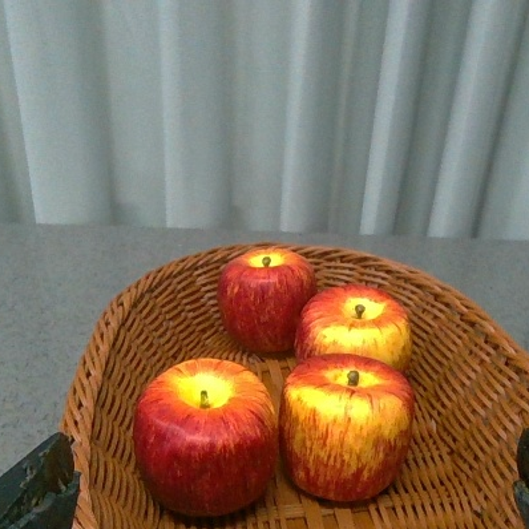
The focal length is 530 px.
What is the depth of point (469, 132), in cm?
58.9
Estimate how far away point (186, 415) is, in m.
0.227
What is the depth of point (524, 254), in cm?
60.1
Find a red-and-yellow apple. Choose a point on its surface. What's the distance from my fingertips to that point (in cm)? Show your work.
Where the fingertips would meet: at (284, 438), depth ≈ 10.2 cm
Red-and-yellow apple: at (266, 286), depth ≈ 34.3 cm
Ahead = object depth - fingertip depth = 34.3 - 10.2 = 24.1 cm
Right of the fingertips ≈ 0.9 cm
Down from the fingertips ≈ -4.8 cm
Straight-line distance = √(ahead² + right² + down²) = √(24.1² + 0.9² + (-4.8)²) = 24.6 cm
